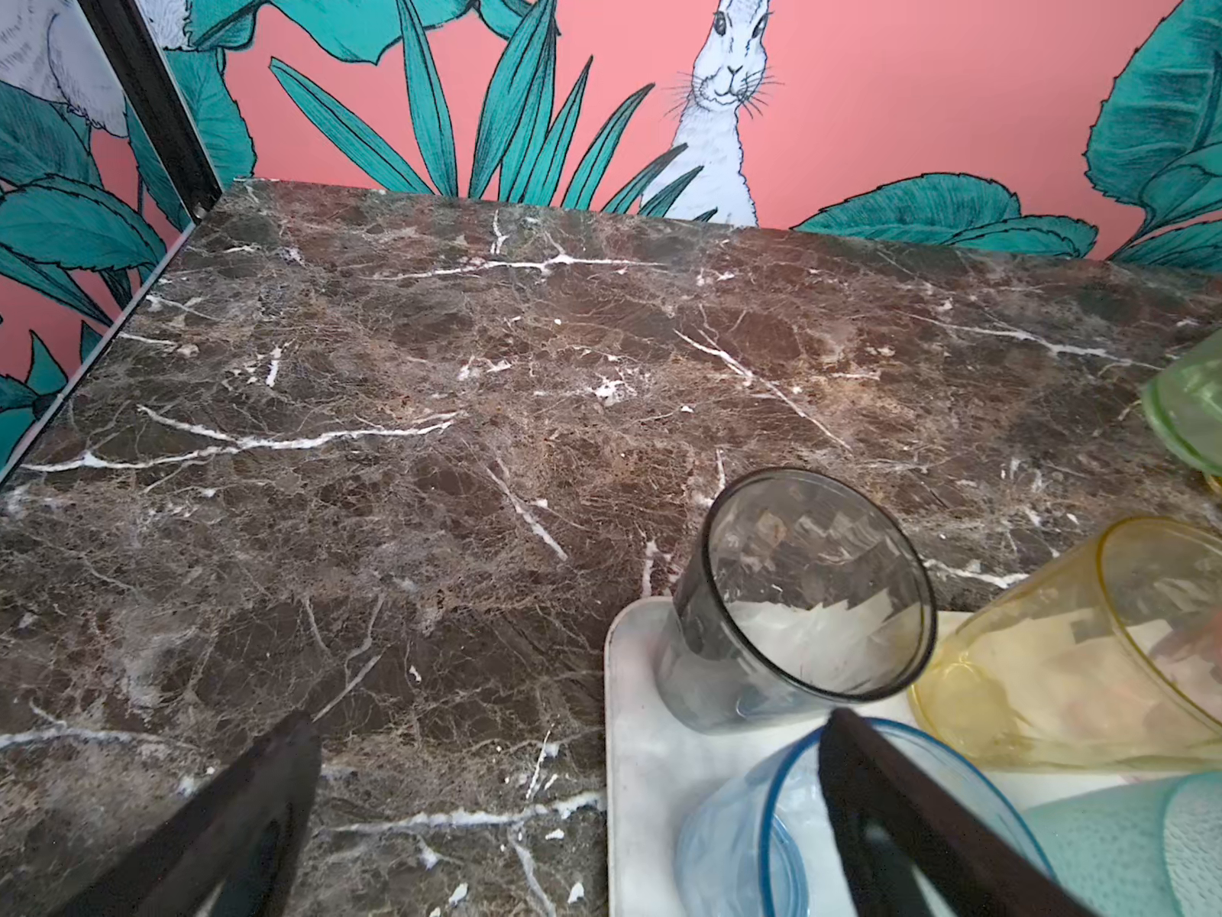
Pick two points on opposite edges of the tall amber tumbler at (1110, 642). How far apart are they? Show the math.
True size ≈ 9.1 cm
Edge pixels: (1110, 526), (1110, 770)
Size in pixels = 770 - 526 = 244 px
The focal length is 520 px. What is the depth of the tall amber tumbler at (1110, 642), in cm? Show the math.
Depth = focal length · true size / size in pixels = 520 · 9.1 / 244 = 19.4 cm
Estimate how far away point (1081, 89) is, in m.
0.47
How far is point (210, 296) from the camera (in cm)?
44.6
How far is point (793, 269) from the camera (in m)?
0.53
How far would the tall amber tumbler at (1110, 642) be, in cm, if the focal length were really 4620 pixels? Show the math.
Depth = focal length · true size / size in pixels = 4620 · 9.1 / 244 = 172.3 cm
